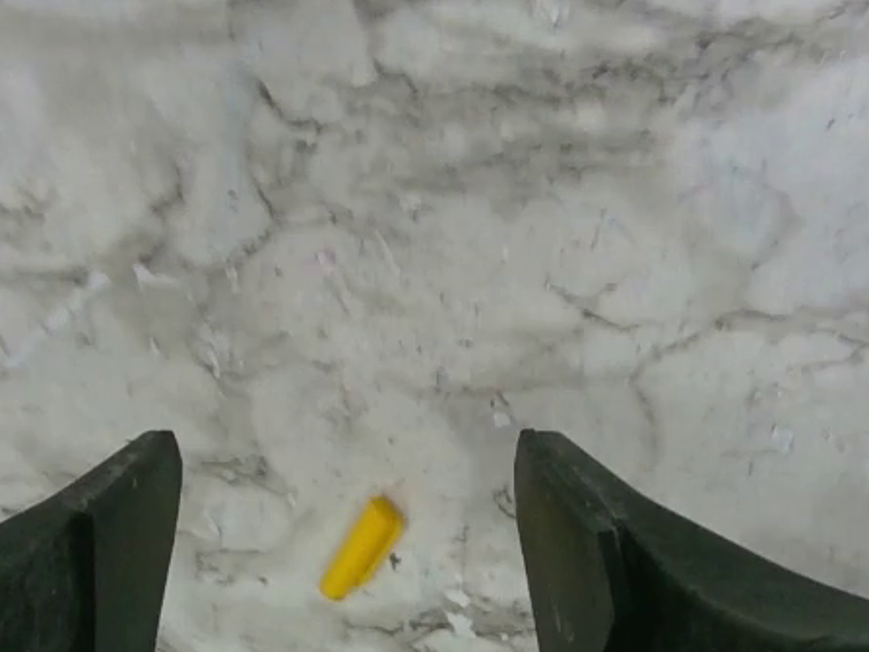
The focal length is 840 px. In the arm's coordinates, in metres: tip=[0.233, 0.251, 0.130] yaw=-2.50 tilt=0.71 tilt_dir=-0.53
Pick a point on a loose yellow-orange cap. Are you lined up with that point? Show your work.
Loose yellow-orange cap: at (361, 546)
Where the gripper would land if it went straight down: (485, 315)
Gap right in the image ≈ -0.040 m
Gap up in the image ≈ -0.082 m
Image right, in the arm's axes = (cos(yaw), sin(yaw)) = (cos(-2.50), sin(-2.50)) = (-0.801, -0.598)
Image up, in the arm's axes = (-sin(yaw), cos(yaw)) = (0.598, -0.801)
Move = gap right × image right + gap up × image up = -0.040 × (-0.801, -0.598) + (-0.082) × (0.598, -0.801) = (-0.017, 0.090) m
Goal = tip + move = (0.233, 0.251) + (-0.017, 0.090) = (0.216, 0.341) m
Length of the move = √((-0.017)² + 0.090²) = 0.092 m
Lined up (within 0.02 m)? 0.092 ≥ 0.02, so no
